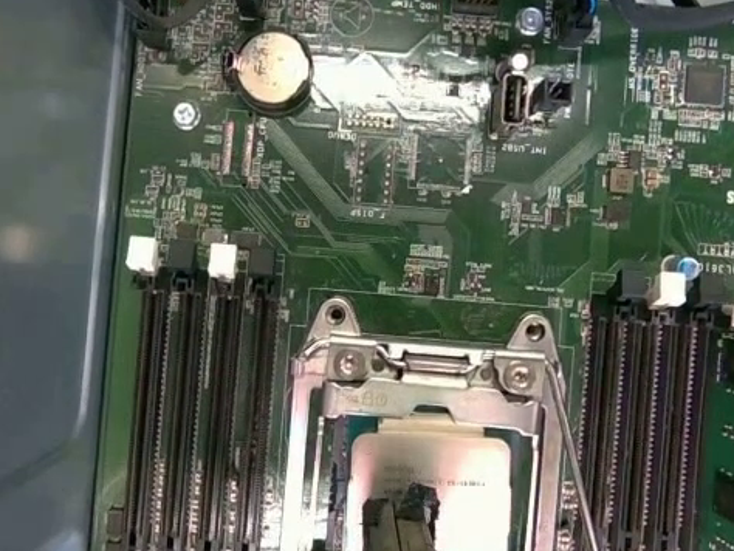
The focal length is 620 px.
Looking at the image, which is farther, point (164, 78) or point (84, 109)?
point (164, 78)

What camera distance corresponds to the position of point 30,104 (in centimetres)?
12.6

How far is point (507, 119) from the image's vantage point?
0.164 meters

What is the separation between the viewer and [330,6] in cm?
17.4

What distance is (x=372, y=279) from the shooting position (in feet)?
0.568

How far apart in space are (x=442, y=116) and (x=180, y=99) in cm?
7.4

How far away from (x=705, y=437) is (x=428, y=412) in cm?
7.7

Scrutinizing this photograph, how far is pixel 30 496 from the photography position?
139mm

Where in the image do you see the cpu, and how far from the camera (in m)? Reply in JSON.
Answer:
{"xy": [466, 486], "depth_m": 0.163}

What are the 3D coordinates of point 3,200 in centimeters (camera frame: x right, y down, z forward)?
(-7.2, -1.5, 11.9)

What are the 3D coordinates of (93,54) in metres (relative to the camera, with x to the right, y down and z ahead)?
(-0.069, -0.056, 0.153)

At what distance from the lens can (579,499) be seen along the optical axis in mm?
155

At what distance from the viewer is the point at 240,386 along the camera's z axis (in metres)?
0.169

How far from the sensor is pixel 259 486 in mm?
169

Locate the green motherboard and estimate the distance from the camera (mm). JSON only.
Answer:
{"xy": [406, 171], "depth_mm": 174}

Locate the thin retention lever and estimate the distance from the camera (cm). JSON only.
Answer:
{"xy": [587, 523], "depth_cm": 17.2}

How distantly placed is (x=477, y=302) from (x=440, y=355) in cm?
1.9

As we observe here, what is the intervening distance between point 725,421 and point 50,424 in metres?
0.172
